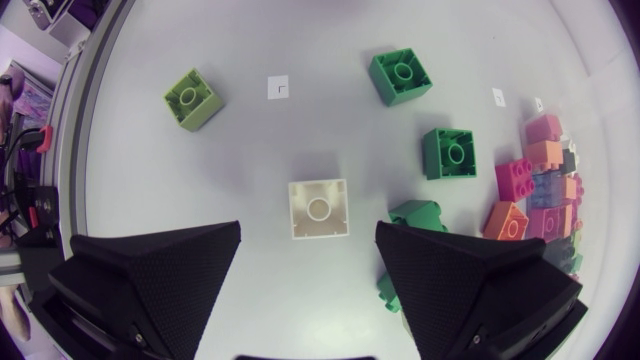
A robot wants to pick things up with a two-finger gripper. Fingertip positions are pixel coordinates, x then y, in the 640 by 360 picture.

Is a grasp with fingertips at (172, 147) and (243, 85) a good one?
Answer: Yes

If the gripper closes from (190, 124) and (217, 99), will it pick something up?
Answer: No

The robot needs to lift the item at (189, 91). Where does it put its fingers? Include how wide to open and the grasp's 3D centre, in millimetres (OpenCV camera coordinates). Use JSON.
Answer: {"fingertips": [[172, 129], [225, 79]], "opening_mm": 54, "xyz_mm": [-83, -47, 148]}

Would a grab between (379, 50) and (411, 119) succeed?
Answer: Yes

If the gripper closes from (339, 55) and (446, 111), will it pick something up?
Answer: Yes

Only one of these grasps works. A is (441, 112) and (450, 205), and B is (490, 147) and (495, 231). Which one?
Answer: A

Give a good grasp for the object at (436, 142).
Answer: [[437, 112], [454, 203]]

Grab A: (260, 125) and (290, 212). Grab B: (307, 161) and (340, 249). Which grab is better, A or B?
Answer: B

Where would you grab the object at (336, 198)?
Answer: [[275, 209], [361, 205]]

